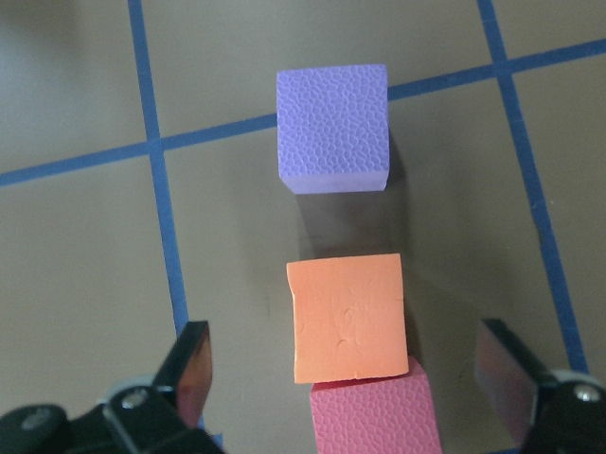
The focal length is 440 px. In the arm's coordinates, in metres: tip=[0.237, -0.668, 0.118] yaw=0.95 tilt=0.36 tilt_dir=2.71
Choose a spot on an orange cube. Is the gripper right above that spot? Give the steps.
Orange cube: pixel (347, 298)
Spot straight below the gripper: (346, 320)
Gap right in the image ≈ 0.000 m
Gap up in the image ≈ 0.011 m
Image right, in the arm's axes = (cos(yaw), sin(yaw)) = (cos(0.95), sin(0.95)) = (0.582, 0.813)
Image up, in the arm's axes = (-sin(yaw), cos(yaw)) = (-0.813, 0.582)
Move = gap right × image right + gap up × image up = 0.000 × (0.582, 0.813) + 0.011 × (-0.813, 0.582) = (-0.009, 0.006) m
New position = tip + move = (0.237, -0.668) + (-0.009, 0.006) = (0.228, -0.662) m
Distance to move = √((-0.009)² + 0.006²) = 0.011 m
Lined up (within 0.02 m)? 0.011 < 0.02, so yes
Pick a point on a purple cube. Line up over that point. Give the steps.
Purple cube: pixel (333, 128)
Spot straight below the gripper: (346, 320)
Gap right in the image ≈ -0.006 m
Gap up in the image ≈ 0.101 m
Image right, in the arm's axes = (cos(yaw), sin(yaw)) = (cos(0.95), sin(0.95)) = (0.582, 0.813)
Image up, in the arm's axes = (-sin(yaw), cos(yaw)) = (-0.813, 0.582)
Move = gap right × image right + gap up × image up = -0.006 × (0.582, 0.813) + 0.101 × (-0.813, 0.582) = (-0.086, 0.054) m
New position = tip + move = (0.237, -0.668) + (-0.086, 0.054) = (0.151, -0.614) m
Distance to move = √((-0.086)² + 0.054²) = 0.102 m
Lined up before moving (within 0.02 m)? 0.102 ≥ 0.02, so no
